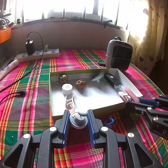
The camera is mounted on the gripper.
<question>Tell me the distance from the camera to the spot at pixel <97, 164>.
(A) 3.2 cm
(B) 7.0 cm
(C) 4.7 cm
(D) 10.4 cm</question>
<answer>D</answer>
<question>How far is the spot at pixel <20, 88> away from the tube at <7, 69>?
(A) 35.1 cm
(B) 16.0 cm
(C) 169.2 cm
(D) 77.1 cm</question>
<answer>B</answer>
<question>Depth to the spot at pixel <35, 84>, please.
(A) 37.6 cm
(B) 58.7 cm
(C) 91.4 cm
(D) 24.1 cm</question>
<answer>D</answer>
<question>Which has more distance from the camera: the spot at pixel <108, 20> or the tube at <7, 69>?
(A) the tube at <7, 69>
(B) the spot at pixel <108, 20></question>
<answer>B</answer>
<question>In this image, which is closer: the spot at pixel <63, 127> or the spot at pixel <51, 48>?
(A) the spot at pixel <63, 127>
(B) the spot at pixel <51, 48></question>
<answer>A</answer>
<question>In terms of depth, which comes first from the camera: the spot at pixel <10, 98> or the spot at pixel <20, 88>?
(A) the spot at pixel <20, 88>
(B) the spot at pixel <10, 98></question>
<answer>B</answer>
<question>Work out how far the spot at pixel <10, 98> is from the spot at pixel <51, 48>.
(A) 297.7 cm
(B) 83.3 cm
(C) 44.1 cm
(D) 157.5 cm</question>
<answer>C</answer>
